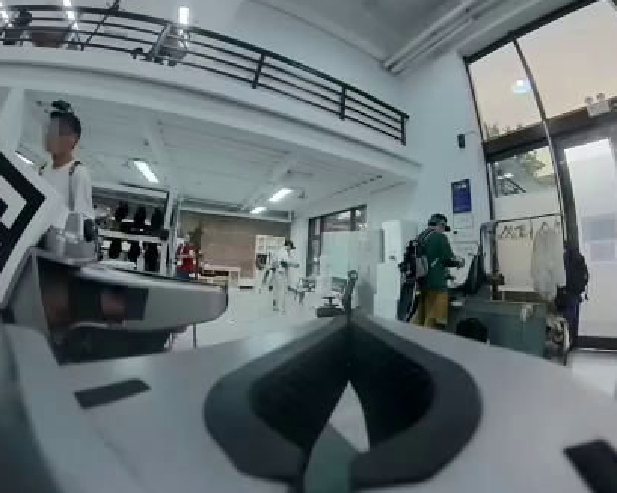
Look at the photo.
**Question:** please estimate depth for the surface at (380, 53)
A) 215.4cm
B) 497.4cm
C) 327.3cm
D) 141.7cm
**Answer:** C) 327.3cm

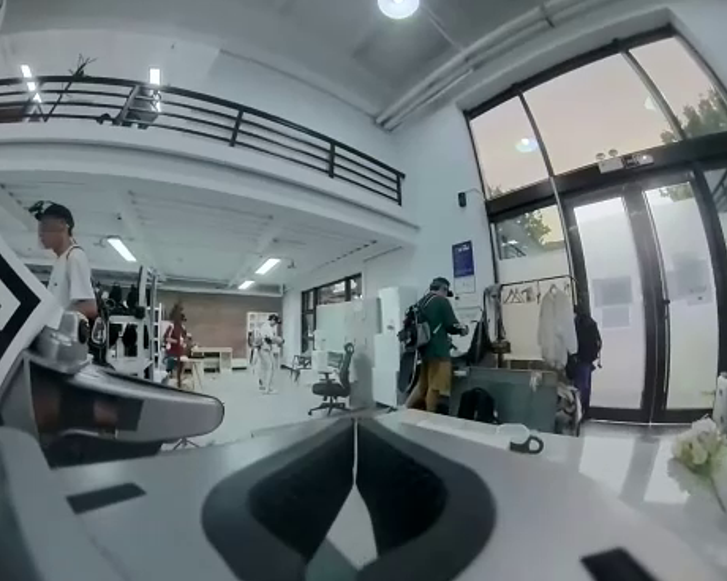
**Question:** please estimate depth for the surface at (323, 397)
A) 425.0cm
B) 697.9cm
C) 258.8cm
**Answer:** A) 425.0cm

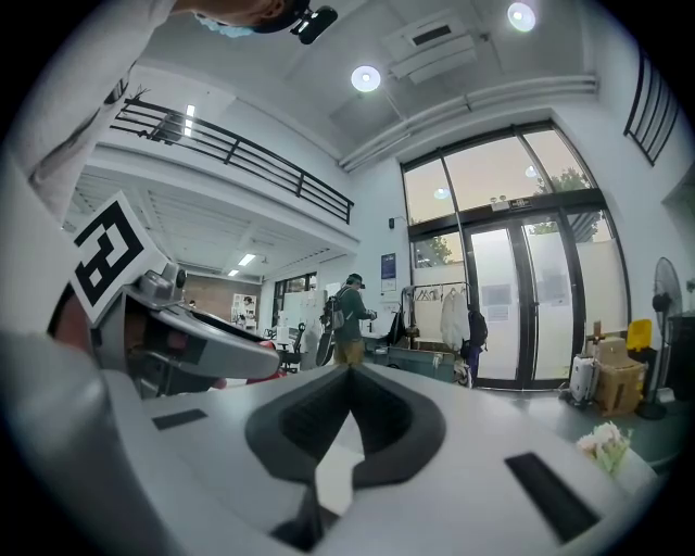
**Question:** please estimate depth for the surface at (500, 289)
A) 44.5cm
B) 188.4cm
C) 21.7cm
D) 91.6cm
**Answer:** B) 188.4cm

